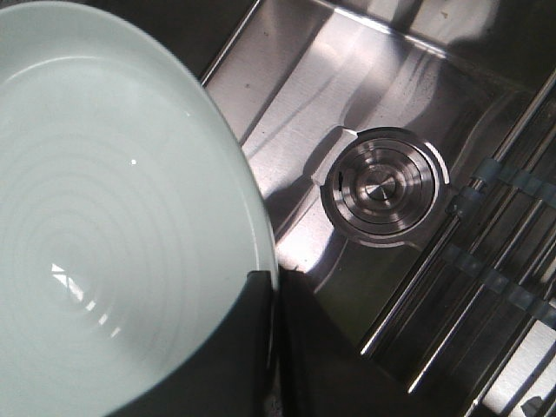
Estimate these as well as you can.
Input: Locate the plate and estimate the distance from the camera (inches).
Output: (105,218), 6 inches
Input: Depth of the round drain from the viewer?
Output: 18 inches
